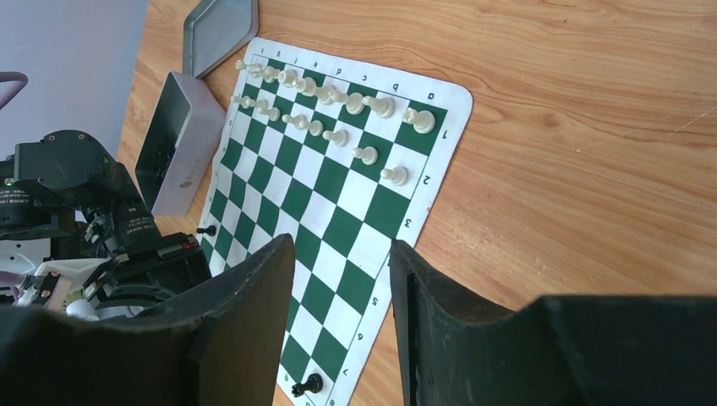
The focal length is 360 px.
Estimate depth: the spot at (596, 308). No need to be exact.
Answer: 0.03 meters.
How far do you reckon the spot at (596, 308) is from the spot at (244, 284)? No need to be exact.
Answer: 0.08 meters.
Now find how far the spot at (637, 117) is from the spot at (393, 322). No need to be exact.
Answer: 0.21 meters.
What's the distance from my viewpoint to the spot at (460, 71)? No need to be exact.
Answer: 0.27 meters.
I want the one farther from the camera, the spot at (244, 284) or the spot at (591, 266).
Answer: The spot at (591, 266).
